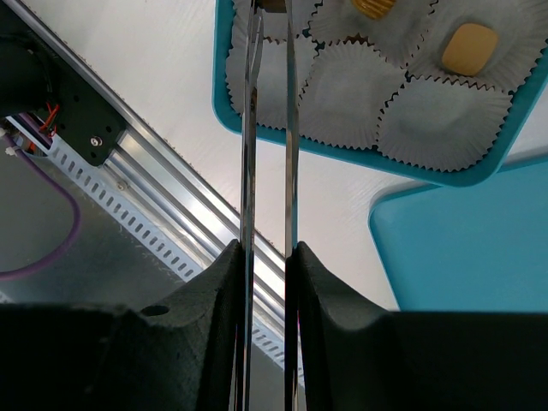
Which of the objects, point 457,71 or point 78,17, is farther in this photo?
point 78,17

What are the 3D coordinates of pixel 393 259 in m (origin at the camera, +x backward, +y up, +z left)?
(-0.308, -0.050, -0.109)

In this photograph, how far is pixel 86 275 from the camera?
0.464m

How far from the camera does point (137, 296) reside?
1.484ft

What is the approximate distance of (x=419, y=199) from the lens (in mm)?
272

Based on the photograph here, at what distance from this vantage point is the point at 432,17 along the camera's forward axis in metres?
0.188

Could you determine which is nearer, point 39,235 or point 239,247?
point 239,247

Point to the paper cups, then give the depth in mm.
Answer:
(437,110), 219 mm

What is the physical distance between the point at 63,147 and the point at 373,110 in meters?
0.327

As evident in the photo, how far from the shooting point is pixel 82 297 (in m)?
0.493

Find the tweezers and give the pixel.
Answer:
(289, 137)

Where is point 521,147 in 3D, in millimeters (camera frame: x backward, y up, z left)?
(-233, 40, -172)

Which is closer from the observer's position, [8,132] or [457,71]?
[457,71]

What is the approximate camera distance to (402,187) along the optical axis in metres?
0.273

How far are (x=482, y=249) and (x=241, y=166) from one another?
0.719 feet

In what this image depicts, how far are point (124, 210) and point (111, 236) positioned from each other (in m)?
0.053

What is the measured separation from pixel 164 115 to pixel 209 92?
0.175ft

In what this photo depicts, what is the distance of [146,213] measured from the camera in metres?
0.372

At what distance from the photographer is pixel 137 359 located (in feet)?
0.124
